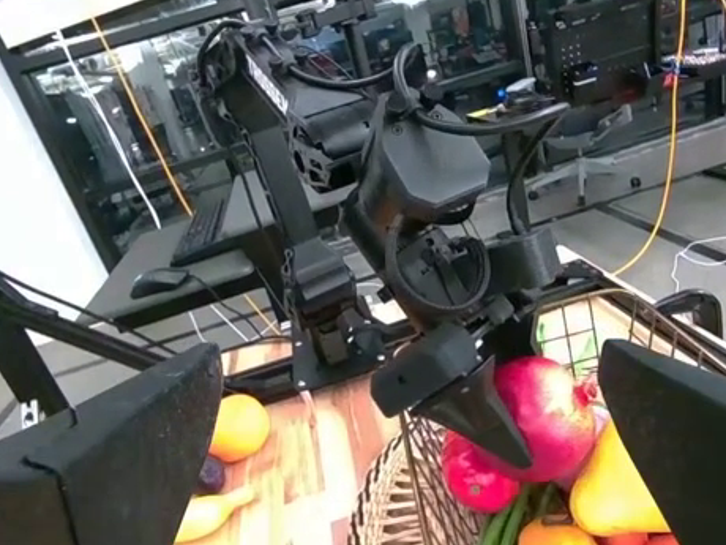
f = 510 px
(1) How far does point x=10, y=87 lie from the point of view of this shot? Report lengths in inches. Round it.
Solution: 126
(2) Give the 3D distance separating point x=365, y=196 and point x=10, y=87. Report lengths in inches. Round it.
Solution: 150
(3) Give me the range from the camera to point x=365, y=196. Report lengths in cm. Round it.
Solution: 32
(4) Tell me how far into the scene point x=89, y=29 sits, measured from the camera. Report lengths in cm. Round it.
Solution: 316
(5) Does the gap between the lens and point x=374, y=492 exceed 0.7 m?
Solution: no
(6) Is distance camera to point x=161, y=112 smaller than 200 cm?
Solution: no
